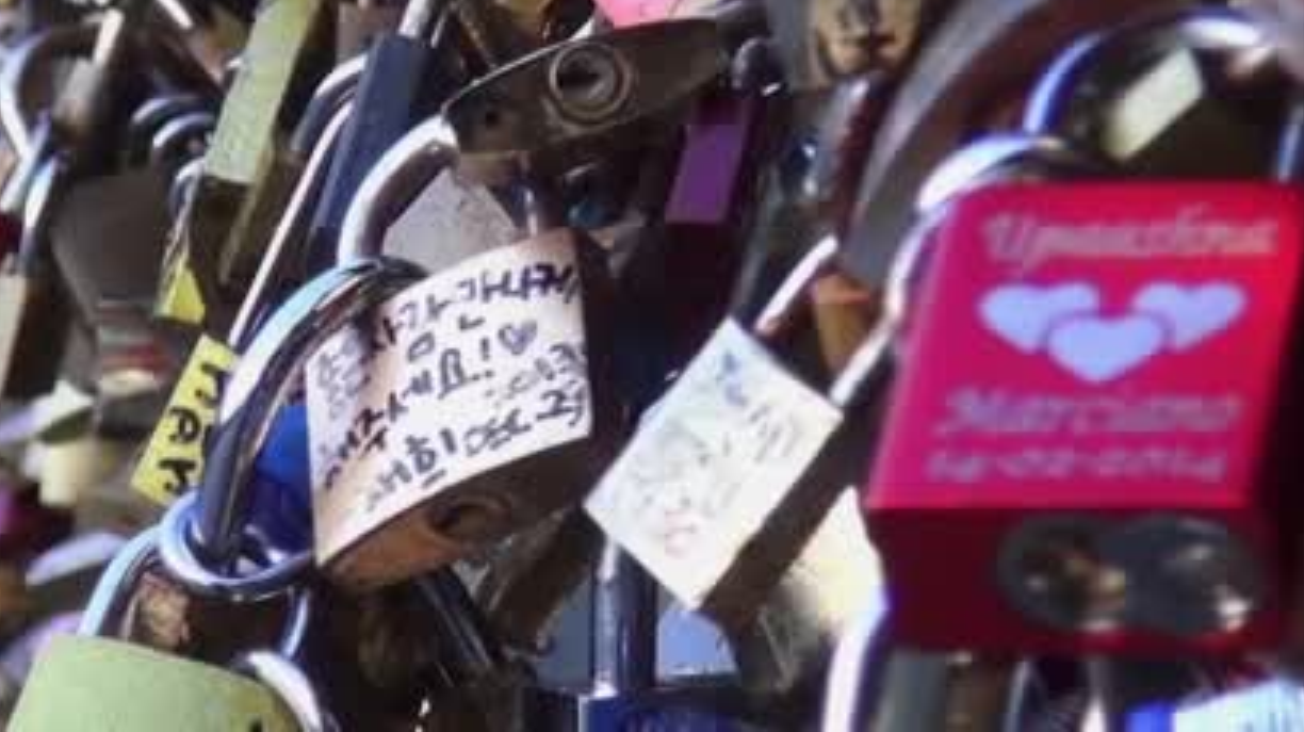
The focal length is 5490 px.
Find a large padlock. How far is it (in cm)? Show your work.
Location: (1110, 413)
Edges: (989, 650), (1296, 100)
Span in the image = √((1296 - 989)² + (650 - 100)²) = 630 px
Real span ≈ 5.9 cm
Distance from the camera = focal length · real span / span in the image = 5490 · 5.9 / 630 = 51.4 cm
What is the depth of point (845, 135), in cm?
60.2
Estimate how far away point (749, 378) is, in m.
0.612
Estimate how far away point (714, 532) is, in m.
0.613
